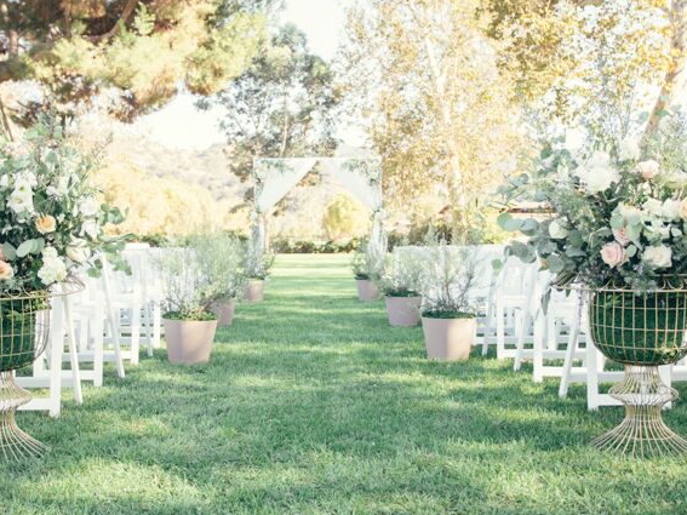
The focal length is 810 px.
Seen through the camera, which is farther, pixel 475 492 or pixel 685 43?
pixel 685 43

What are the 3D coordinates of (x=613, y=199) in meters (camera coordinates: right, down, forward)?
(1.11, -0.24, 3.39)

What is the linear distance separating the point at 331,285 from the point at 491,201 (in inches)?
410

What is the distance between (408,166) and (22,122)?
8243 millimetres

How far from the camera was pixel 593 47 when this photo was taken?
10.5m

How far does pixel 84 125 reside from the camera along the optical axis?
13.2 m

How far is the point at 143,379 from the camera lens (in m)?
5.45

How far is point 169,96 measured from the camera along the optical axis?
47.2 feet

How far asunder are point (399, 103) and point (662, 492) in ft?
51.9

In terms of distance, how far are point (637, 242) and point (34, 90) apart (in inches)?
514

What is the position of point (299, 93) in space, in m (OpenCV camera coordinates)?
(-1.73, -6.44, 31.95)

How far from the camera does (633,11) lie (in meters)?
10.4

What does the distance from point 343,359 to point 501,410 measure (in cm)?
197

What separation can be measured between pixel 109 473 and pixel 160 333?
14.5 feet

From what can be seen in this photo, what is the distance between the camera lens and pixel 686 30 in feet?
31.7

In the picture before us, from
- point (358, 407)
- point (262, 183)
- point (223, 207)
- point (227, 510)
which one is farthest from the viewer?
point (223, 207)

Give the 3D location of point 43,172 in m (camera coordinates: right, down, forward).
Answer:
(-1.27, -0.36, 3.39)

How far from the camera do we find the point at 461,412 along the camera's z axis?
4.40 metres

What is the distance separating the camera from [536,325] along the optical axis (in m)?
5.12

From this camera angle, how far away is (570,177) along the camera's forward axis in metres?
3.47

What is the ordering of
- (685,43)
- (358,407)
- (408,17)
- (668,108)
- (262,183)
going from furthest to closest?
(408,17)
(262,183)
(685,43)
(358,407)
(668,108)

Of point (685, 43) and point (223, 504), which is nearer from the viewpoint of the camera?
point (223, 504)
